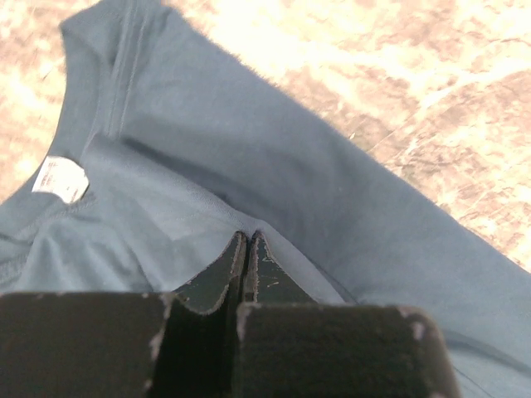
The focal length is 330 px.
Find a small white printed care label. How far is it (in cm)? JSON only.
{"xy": [61, 178], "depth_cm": 21.4}
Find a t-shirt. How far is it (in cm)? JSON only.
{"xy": [194, 153], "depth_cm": 21.3}
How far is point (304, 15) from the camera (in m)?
0.192
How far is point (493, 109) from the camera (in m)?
0.208
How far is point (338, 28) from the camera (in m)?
0.195
